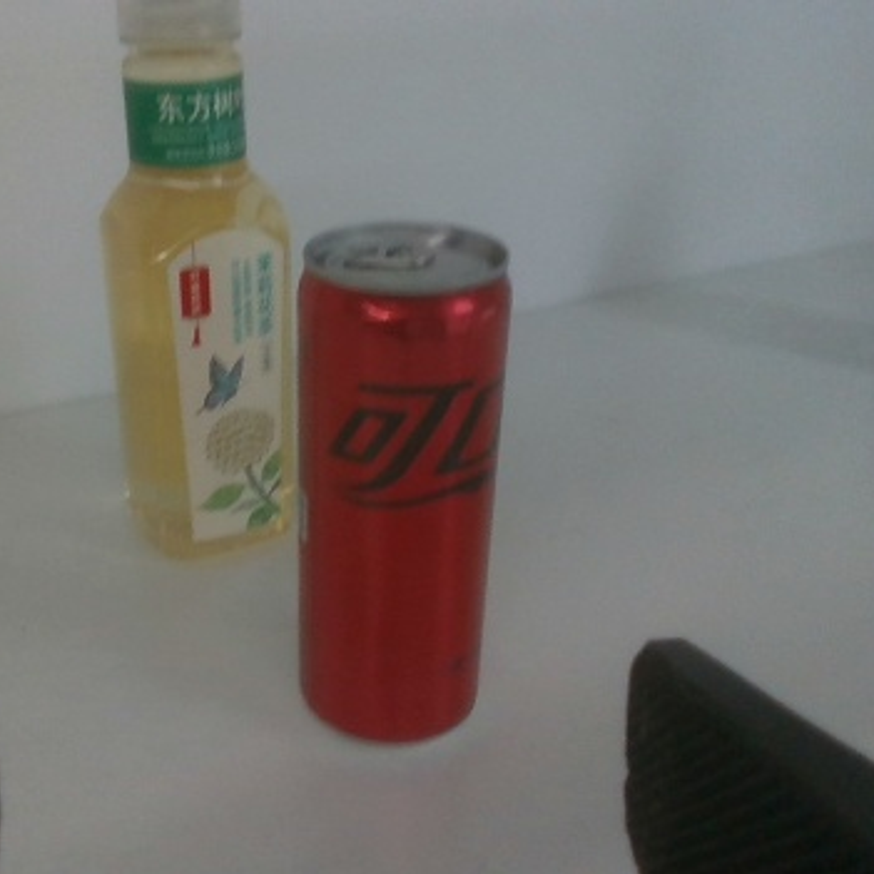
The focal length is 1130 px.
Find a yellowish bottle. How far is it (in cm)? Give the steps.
Pixel: (192, 220)
Edges: (107, 281), (286, 272)
Span in pixels = sqrt((286 - 107)**2 + (281 - 272)**2) = 179 px
Real span ~ 6.2 cm
Depth = focal length * real span / span in pixels = 1130 * 6.2 / 179 = 39.1 cm
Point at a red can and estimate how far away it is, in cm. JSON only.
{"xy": [404, 282], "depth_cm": 27.3}
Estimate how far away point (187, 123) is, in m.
0.36
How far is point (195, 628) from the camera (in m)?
0.40
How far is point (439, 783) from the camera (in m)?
0.33
